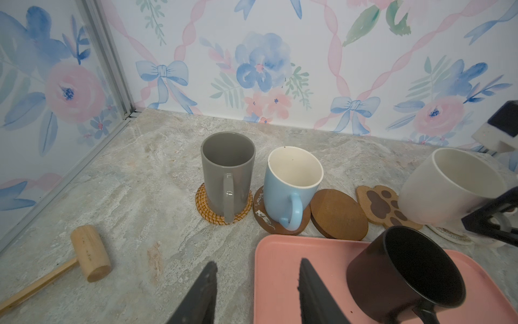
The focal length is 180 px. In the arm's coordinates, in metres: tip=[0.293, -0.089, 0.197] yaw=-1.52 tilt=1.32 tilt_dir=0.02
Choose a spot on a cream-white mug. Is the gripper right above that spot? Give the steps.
Cream-white mug: at (448, 190)
Where the gripper would land: below the picture
Gap right in the picture ≈ 0.263 m
Gap up in the picture ≈ 0.120 m
Picture right, in the arm's axes = (cos(yaw), sin(yaw)) = (cos(-1.52), sin(-1.52)) = (0.051, -0.999)
Picture up, in the arm's axes = (-sin(yaw), cos(yaw)) = (0.999, 0.051)
Move = gap right × picture right + gap up × picture up = 0.263 × (0.051, -0.999) + 0.120 × (0.999, 0.051) = (0.133, -0.257) m
New position = tip + move = (0.293, -0.089) + (0.133, -0.257) = (0.426, -0.346) m
Distance to move = √(0.133² + (-0.257)²) = 0.289 m
Lined up (within 0.02 m)? 0.289 ≥ 0.02, so no
